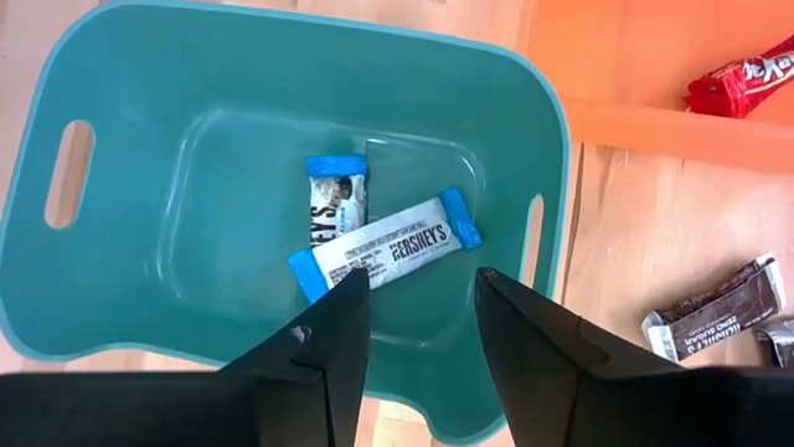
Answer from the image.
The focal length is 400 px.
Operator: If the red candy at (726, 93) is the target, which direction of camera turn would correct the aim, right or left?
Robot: right
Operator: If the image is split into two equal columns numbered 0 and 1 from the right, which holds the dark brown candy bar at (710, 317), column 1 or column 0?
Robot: column 0
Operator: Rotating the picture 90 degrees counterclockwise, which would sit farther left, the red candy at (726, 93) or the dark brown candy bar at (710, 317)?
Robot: the red candy
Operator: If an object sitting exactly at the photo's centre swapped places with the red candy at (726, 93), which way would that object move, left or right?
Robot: right
